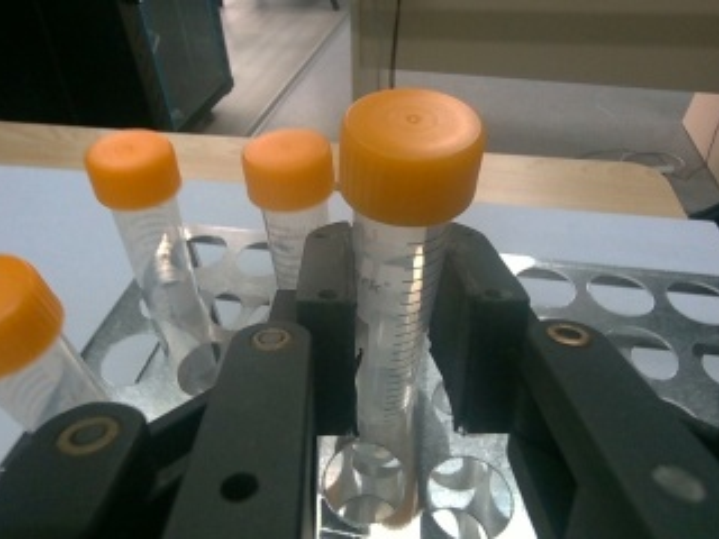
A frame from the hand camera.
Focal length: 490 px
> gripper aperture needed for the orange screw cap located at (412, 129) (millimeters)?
Approx. 18mm.
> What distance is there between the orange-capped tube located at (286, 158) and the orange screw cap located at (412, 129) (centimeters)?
Approx. 5.5cm.
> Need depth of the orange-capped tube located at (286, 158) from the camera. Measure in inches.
Approx. 4.4in.
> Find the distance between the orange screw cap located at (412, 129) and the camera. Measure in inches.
Approx. 2.4in.
